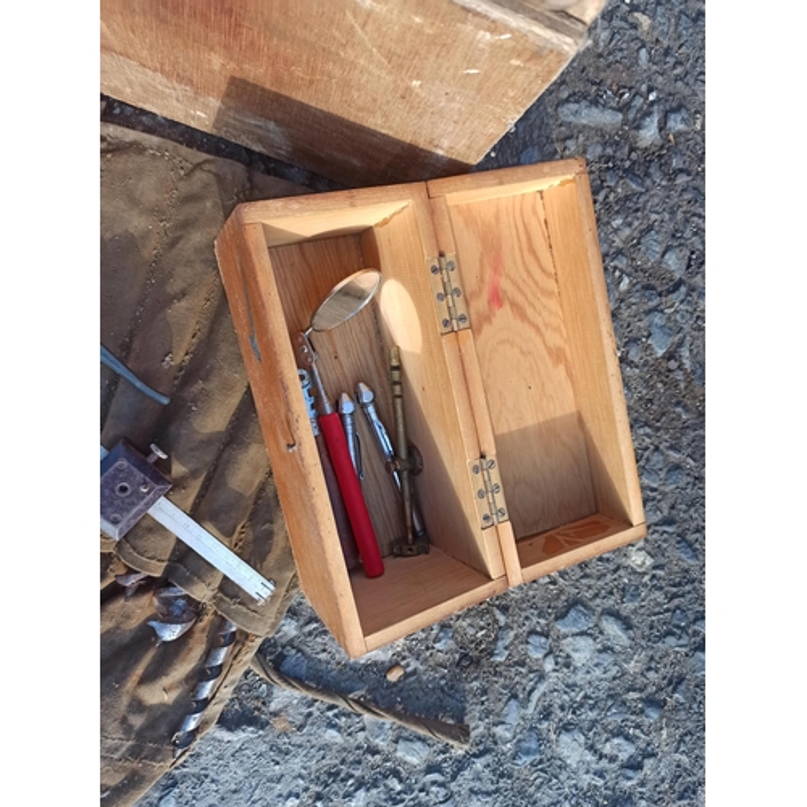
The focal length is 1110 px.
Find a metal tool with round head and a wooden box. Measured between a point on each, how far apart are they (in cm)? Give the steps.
Metal tool with round head: pixel (331, 422), depth ≈ 62.8 cm
Wooden box: pixel (454, 383), depth ≈ 60.4 cm
Gap in the image plane ≈ 7.1 cm
Depth gap = 62.8 − 60.4 = 2.4 cm
Distance = √(gap in the image plane² + depth gap²) = √(7.1² + 2.4²) = 7.5 cm
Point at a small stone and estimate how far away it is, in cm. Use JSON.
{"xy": [589, 115], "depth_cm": 75.8}
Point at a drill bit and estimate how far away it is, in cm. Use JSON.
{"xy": [205, 688], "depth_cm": 69.5}
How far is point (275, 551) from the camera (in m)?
0.696
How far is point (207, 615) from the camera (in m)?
0.693
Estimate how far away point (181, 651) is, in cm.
69.1
